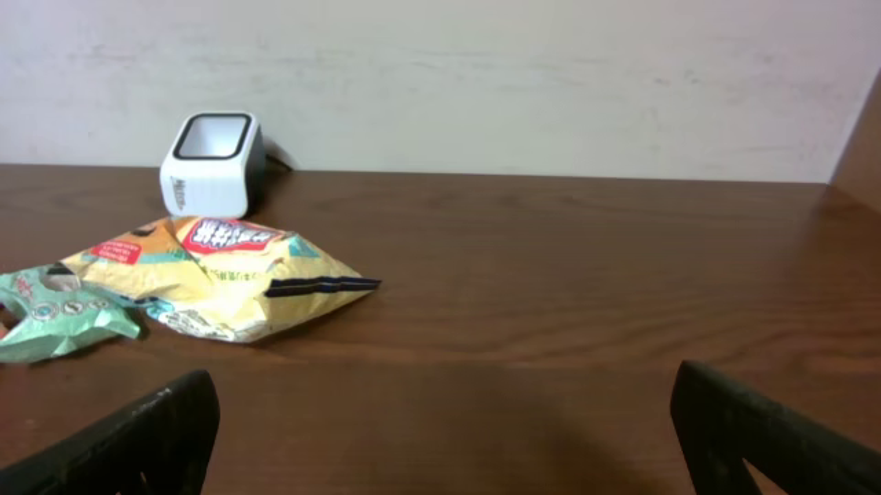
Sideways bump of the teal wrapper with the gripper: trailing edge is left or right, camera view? right
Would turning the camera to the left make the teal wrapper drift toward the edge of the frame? no
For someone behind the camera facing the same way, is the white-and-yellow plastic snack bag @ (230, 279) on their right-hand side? no
